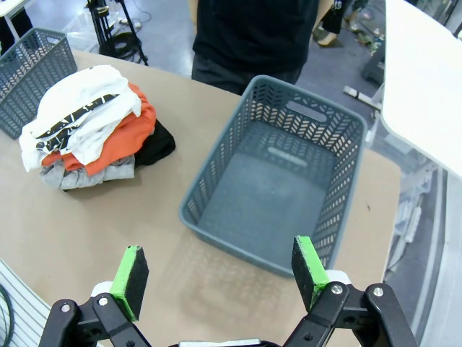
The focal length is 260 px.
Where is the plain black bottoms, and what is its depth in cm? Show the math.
Location: (155, 141)
Edge pixels: (146, 166), (168, 130)
Apparent size = √((168 - 146)² + (166 - 130)²) = 42 px
True size ≈ 8.2 cm
Distance = focal length × true size / apparent size = 260 × 8.2 / 42 = 50.8 cm
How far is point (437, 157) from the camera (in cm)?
57.0
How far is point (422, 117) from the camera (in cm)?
62.4
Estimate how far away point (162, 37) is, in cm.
196.1
